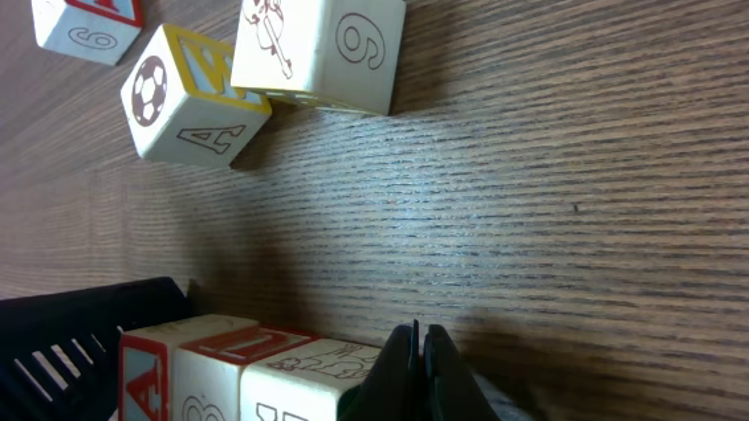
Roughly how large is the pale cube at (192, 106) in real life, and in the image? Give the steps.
Real size ≈ 4.2 cm
Opposite edges: (160, 160), (229, 45)
Apparent size = √((229 − 160)² + (160 − 45)²) = 134 px
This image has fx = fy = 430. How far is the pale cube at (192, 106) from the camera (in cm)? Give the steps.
Distance = focal length × real size ÷ apparent size = 430 × 4.2 ÷ 134 = 13.5 cm
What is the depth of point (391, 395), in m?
0.06
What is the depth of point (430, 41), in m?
0.11
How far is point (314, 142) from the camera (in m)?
0.13
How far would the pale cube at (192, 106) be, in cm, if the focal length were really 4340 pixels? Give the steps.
Distance = focal length × real size ÷ apparent size = 4340 × 4.2 ÷ 134 = 136.0 cm
